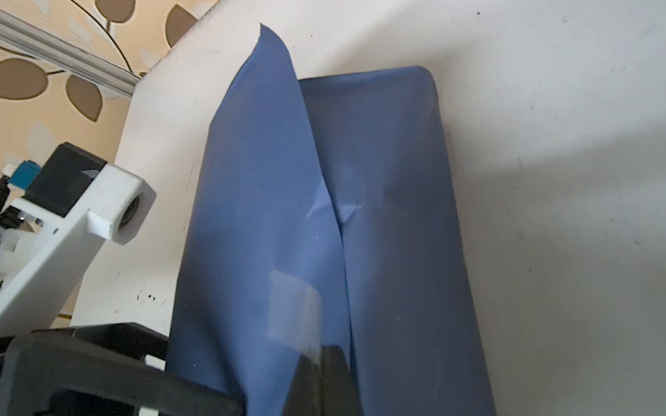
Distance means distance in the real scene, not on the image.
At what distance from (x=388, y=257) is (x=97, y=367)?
103 mm

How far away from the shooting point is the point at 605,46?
0.154 metres

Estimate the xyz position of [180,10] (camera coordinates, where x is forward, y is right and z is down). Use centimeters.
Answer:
(55.8, -24.5, -29.6)

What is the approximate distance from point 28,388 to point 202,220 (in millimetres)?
84

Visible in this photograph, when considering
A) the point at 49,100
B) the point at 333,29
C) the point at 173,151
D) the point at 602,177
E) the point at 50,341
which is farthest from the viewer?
the point at 49,100

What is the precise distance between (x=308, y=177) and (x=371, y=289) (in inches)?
1.65

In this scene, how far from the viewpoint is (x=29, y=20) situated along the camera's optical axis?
1.909 ft

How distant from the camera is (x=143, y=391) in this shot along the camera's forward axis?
0.137m

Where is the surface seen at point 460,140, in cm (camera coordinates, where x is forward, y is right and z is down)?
(19.1, 6.5, -3.3)

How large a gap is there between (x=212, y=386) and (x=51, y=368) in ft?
0.189

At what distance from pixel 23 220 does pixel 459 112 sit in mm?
224

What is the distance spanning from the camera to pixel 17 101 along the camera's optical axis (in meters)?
0.592

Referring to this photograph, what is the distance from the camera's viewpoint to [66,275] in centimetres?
17.9

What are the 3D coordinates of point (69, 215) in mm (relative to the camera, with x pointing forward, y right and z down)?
(172, -122, 2)

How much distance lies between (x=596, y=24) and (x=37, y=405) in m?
0.246

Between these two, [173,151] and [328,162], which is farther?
[173,151]

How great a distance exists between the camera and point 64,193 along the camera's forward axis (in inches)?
6.91

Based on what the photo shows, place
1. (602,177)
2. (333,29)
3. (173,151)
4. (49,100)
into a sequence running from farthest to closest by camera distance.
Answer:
(49,100) → (173,151) → (333,29) → (602,177)

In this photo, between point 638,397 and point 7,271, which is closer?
point 638,397

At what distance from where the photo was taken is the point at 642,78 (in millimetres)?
143

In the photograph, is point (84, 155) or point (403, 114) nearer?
point (403, 114)

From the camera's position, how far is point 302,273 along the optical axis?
13.3 centimetres

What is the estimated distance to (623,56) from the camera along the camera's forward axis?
0.489 feet
